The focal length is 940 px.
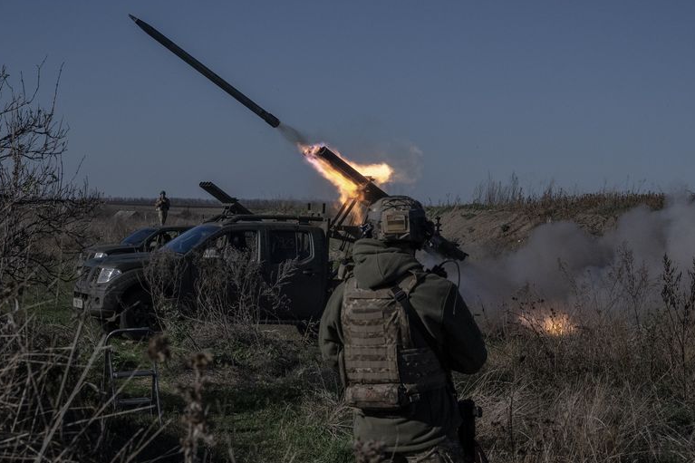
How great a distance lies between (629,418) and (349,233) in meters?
6.66

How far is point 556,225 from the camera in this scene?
1961cm

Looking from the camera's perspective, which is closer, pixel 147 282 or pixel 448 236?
pixel 147 282

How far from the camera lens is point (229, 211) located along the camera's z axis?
1461cm

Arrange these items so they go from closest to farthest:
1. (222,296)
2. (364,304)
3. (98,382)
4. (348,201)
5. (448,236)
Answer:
(364,304)
(98,382)
(222,296)
(348,201)
(448,236)

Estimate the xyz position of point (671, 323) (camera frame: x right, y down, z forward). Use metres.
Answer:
(3.16, 0.89, 8.95)

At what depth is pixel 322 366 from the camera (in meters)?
9.43

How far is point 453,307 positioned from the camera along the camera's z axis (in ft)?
13.5

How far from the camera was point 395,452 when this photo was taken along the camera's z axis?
409 centimetres

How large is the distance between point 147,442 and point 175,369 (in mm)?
6901

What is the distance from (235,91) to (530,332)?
5.78 metres

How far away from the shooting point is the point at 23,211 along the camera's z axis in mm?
7897

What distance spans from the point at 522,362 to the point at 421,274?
185 inches

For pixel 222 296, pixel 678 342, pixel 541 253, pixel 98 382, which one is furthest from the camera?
pixel 541 253

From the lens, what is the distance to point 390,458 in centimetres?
411

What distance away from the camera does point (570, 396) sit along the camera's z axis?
23.0 ft

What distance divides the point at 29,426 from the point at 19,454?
813 mm

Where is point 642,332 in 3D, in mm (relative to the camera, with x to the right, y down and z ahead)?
(2894, 983, 9015)

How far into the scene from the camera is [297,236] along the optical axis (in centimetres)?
1231

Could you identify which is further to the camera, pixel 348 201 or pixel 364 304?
pixel 348 201

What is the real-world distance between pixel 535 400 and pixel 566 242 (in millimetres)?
11844

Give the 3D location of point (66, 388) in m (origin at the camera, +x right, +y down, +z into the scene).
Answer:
(-1.49, 0.84, 5.10)

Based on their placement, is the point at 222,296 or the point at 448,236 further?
the point at 448,236
